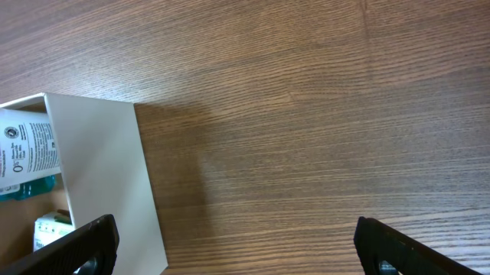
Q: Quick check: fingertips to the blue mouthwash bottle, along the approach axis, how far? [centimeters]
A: 13.9
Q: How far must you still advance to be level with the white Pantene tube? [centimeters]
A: 8.2
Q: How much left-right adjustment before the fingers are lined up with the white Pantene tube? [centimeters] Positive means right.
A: -15.6
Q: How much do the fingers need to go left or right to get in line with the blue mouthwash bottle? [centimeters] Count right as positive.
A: -23.5
